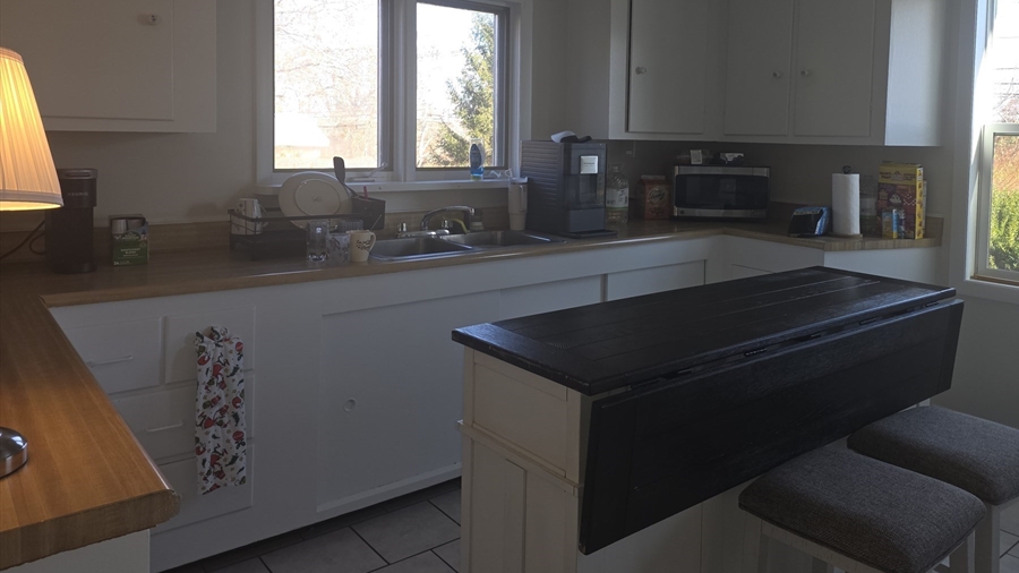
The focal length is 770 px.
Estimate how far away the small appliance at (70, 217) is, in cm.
241.8
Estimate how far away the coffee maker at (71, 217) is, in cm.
241.8
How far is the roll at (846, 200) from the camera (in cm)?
361.6
